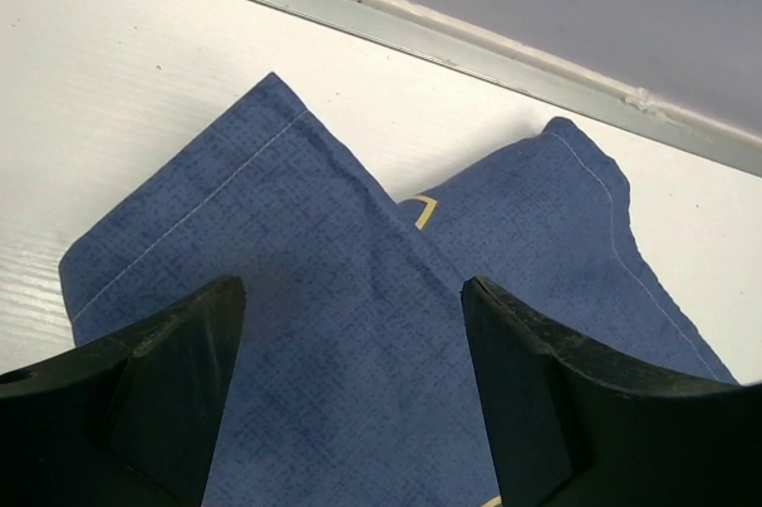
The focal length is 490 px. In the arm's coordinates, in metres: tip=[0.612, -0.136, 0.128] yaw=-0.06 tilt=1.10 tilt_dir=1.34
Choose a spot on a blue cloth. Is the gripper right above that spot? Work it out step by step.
Blue cloth: pixel (353, 423)
Where the gripper would land: (311, 294)
Error right in the picture ≈ 0.024 m
Error up in the picture ≈ -0.058 m
Picture right, in the arm's axes = (cos(yaw), sin(yaw)) = (cos(-0.06), sin(-0.06)) = (0.998, -0.060)
Picture up, in the arm's axes = (-sin(yaw), cos(yaw)) = (0.060, 0.998)
Move = error right * picture right + error up * picture up = 0.024 * (0.998, -0.060) + (-0.058) * (0.060, 0.998) = (0.020, -0.059) m
Goal = tip + move = (0.612, -0.136) + (0.020, -0.059) = (0.632, -0.195) m
Distance to move = sqrt(0.020^2 + (-0.059)^2) = 0.062 m
Lined up (within 0.02 m)? 0.062 >= 0.02, so no
